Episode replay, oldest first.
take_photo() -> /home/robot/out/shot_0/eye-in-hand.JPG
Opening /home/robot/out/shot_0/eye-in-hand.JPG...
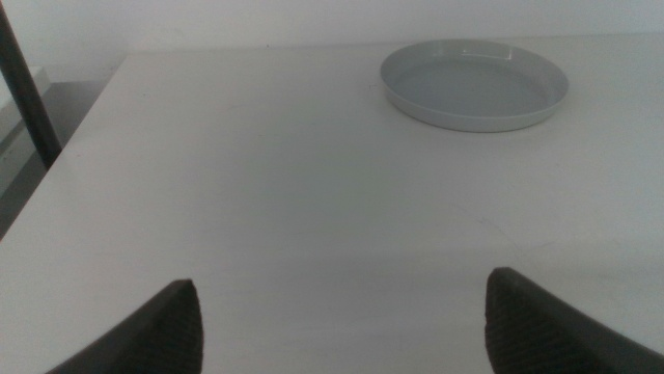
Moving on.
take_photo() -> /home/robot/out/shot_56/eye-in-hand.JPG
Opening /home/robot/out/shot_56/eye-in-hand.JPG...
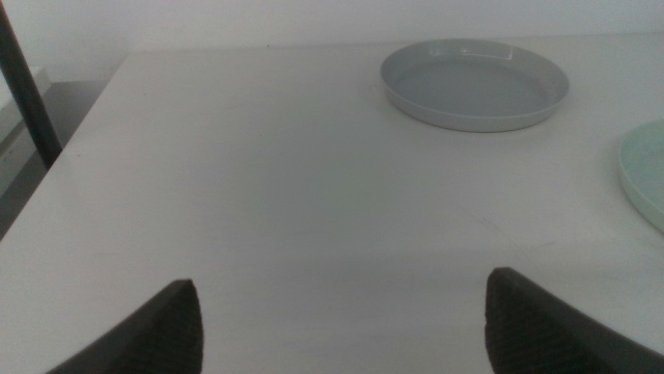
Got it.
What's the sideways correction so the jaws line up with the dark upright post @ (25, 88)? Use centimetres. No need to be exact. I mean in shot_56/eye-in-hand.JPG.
left: 24 cm
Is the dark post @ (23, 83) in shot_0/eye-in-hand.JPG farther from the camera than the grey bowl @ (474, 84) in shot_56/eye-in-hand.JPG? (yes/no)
no
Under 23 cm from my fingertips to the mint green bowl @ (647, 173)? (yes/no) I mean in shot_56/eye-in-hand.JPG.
no
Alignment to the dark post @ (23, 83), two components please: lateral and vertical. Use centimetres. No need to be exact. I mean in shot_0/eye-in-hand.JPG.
left: 25 cm, then up: 2 cm
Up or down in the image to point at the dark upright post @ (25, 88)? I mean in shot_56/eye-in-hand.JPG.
up
